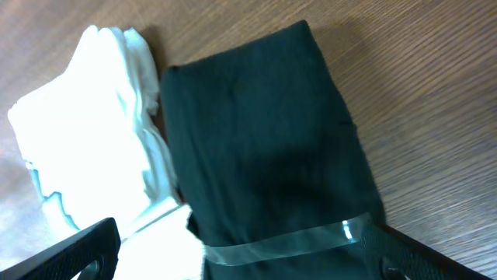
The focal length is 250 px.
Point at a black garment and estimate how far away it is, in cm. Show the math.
Location: (275, 178)
Opposite edges: (227, 51), (291, 231)
Apparent size = √((291 - 227)² + (231 - 51)²) = 191 px
Physical size ≈ 10.2 cm
Depth = focal length × physical size / apparent size = 250 × 10.2 / 191 = 13.4 cm
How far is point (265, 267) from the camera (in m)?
0.139
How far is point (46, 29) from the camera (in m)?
0.298
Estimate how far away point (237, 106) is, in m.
0.135
